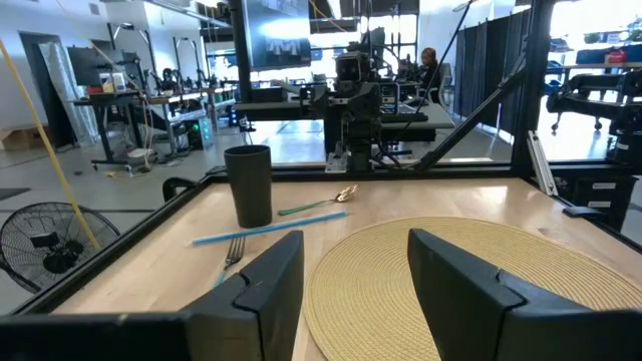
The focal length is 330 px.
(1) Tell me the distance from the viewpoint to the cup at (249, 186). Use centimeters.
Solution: 52.5 cm from the camera.
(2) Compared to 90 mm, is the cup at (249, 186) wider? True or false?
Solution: false
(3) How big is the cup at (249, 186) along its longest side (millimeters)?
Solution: Somewhere around 142 mm.
